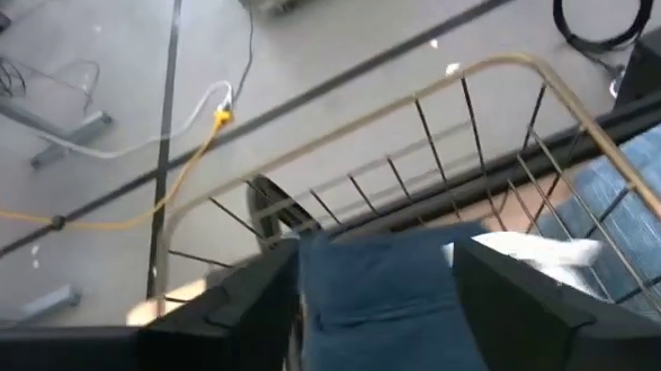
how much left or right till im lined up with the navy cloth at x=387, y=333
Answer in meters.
Right by 0.015 meters
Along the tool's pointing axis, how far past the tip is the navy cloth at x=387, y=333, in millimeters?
59 millimeters
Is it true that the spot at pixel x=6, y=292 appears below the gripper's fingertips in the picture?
Yes
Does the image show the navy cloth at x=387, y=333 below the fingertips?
Yes
